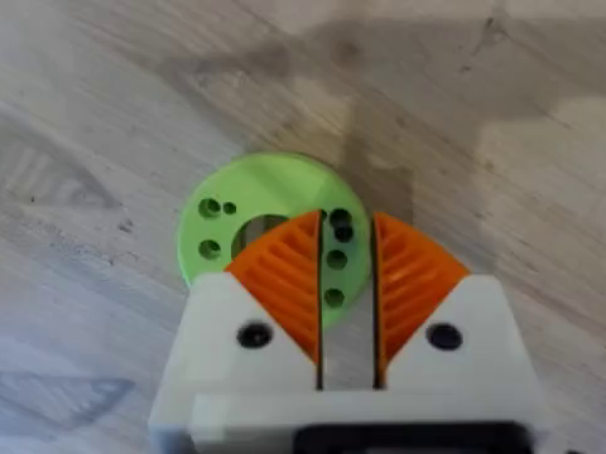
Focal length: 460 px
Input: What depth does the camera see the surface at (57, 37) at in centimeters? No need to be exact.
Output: 21
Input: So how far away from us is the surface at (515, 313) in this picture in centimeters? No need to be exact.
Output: 23
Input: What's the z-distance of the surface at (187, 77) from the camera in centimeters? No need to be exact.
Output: 21
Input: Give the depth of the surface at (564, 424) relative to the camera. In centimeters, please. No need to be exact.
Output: 25
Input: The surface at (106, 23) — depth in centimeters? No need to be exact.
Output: 20
